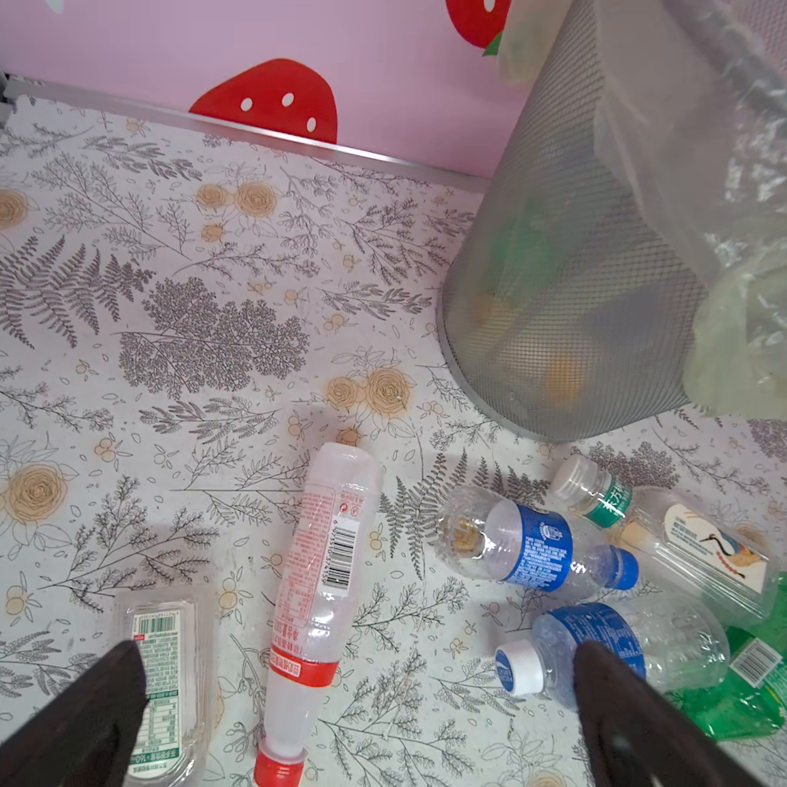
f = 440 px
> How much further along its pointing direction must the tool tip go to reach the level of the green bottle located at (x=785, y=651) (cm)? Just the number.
15.0
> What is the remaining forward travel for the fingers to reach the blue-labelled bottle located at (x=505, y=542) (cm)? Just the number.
17.6
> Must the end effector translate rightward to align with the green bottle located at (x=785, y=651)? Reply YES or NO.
YES
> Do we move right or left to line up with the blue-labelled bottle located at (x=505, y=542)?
right
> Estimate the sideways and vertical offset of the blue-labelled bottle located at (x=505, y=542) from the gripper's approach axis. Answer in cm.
right 10.3 / down 12.7
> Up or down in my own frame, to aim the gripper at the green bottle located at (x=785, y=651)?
down
